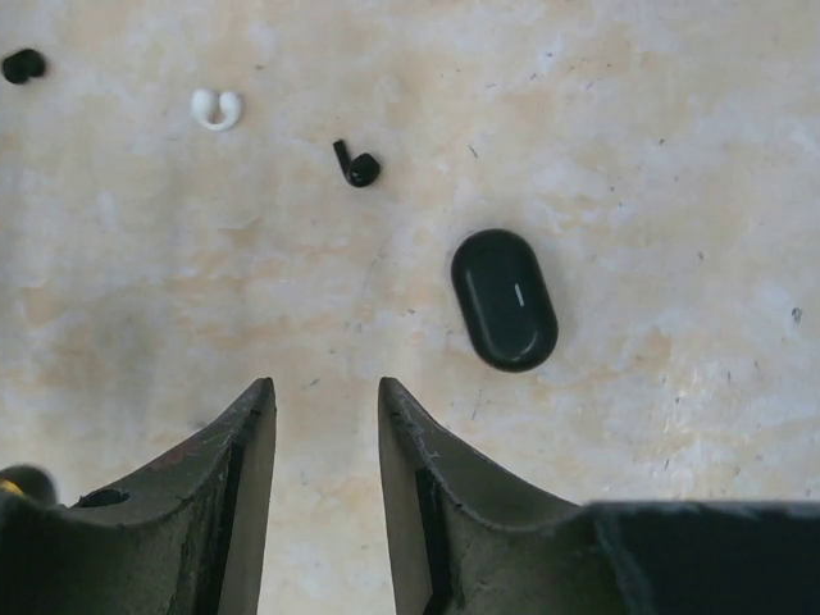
How long is it, the closed black case near (504, 297)? Report lengths in centimetres.
6.6 cm
Is it the white earbud near (215, 108) or the closed black case near (504, 297) that's farther from the camera?
the white earbud
Between the closed black case near (504, 297) and the black earbud near (355, 164), what's the distance? Report lengths in centimetres.
10.0 cm
Can you estimate how wide the closed black case near (504, 297) actually is? Report lengths in centimetres.
3.8 cm
